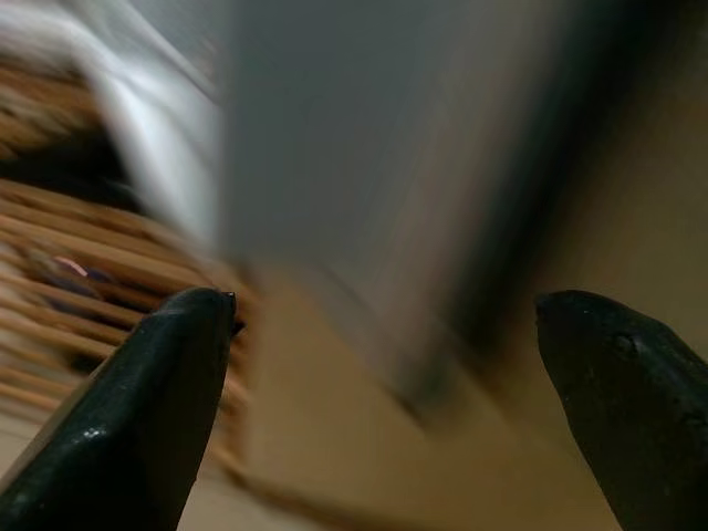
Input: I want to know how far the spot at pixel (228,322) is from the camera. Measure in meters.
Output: Approximately 0.093 m.
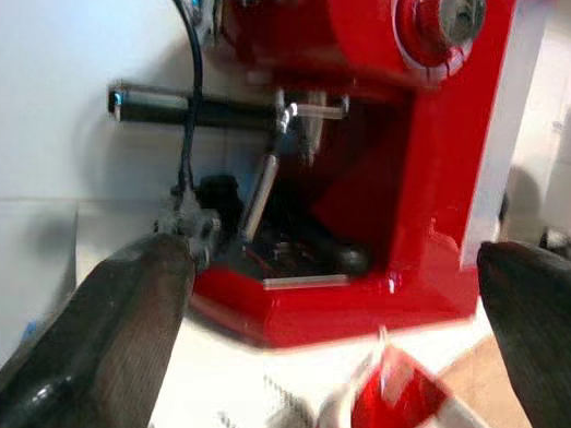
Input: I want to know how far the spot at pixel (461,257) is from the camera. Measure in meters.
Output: Approximately 0.357 m.
